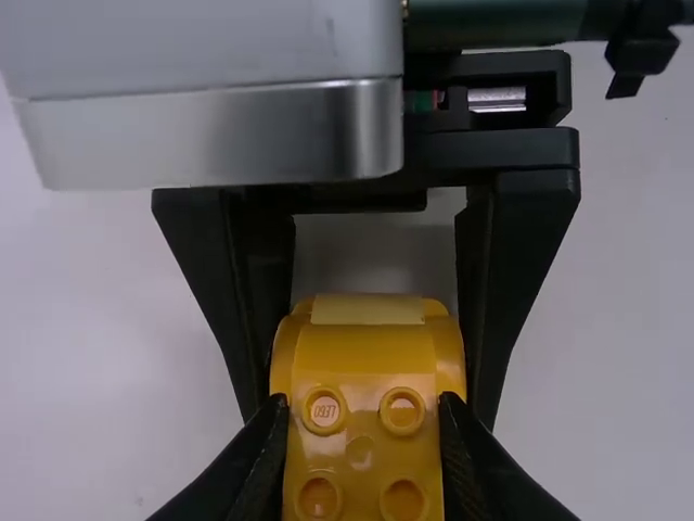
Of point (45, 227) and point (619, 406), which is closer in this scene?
point (619, 406)

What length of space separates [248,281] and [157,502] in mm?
80

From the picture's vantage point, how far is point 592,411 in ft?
0.45

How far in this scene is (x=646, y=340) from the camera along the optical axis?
0.484 feet

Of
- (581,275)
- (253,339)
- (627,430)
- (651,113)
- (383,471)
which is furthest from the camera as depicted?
(651,113)

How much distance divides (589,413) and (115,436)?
6.18 inches

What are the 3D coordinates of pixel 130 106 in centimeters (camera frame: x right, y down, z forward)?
(-2.7, -1.9, 5.1)

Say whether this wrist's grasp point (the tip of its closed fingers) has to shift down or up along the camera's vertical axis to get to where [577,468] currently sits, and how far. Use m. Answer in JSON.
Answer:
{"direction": "down", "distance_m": 0.030}

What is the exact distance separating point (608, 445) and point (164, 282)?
0.17 metres

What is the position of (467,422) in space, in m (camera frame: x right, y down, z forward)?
(0.020, 0.029, 0.076)

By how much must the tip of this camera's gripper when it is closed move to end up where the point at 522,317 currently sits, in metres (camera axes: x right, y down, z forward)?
(0.038, -0.022, 0.002)

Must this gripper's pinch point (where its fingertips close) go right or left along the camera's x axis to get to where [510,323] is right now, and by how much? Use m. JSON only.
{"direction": "right", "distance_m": 0.035}

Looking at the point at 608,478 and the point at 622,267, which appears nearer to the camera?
the point at 608,478

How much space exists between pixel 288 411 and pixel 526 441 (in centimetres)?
8.7

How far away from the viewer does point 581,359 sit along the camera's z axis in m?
0.14

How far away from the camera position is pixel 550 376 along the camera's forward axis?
0.14m

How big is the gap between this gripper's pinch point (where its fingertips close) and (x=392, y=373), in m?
0.01

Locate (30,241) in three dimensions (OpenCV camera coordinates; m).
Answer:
(-0.133, -0.009, 0.171)

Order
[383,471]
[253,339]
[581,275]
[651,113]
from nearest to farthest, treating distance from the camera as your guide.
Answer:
[383,471]
[253,339]
[581,275]
[651,113]

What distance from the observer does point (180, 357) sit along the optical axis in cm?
15.0

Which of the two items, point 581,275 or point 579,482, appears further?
point 581,275

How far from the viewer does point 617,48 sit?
7.0cm

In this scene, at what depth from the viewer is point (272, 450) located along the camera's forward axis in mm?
74

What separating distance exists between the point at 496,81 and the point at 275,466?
0.295ft

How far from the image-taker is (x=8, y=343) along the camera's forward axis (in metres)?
0.15

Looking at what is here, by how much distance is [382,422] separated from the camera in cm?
8.7

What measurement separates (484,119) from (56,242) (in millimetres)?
171
